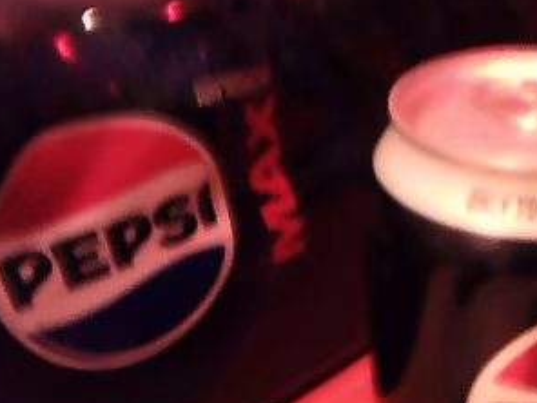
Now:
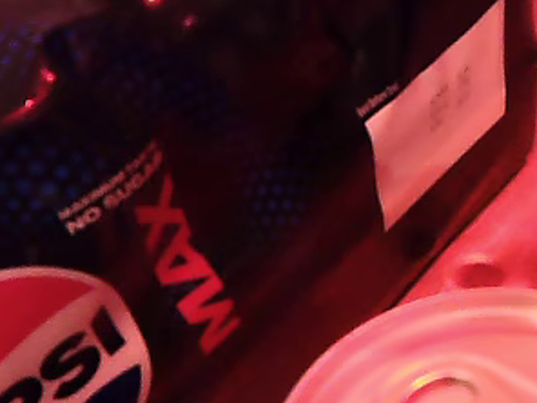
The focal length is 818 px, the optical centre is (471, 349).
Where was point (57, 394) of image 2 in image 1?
[160, 242]
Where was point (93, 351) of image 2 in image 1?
[193, 218]
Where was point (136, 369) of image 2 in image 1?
[221, 250]
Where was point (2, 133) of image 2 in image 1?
[167, 19]
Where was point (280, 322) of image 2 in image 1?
[335, 268]
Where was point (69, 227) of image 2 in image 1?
[198, 98]
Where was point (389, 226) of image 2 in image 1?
hidden
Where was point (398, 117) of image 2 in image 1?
hidden
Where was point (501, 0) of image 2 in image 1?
hidden
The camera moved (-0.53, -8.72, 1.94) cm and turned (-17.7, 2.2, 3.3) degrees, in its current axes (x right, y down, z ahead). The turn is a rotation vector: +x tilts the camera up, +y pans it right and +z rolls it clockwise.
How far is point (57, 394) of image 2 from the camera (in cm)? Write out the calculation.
Same point in image 1: (160, 242)
Lens distortion: small
With the camera's turn undone = (160, 242) rotated by (17.7, -2.2, -3.3) degrees = (78, -17)
Shift in y = -17 - 394 = -411 px
Pixels from centre = -17 - 349 = -366 px
Depth = (focal length * move down - pixels from centre * move ahead) / shift = (818 * (-8.72) - (-366) * 1.94) / (-411) = (-7132.96 - (-710.04)) / (-411) = -6422.92 / (-411) = 15.6 cm
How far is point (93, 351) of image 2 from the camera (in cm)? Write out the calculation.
Same point in image 1: (193, 218)
Lens distortion: small
With the camera's turn undone = (193, 218) rotated by (17.7, -2.2, -3.3) degrees = (110, -48)
Shift in y = -48 - 351 = -399 px
Pixels from centre = -48 - 349 = -397 px
Depth = (focal length * move down - pixels from centre * move ahead) / shift = (818 * (-8.72) - (-397) * 1.94) / (-399) = (-7132.96 - (-770.18)) / (-399) = -6362.78 / (-399) = 15.9 cm
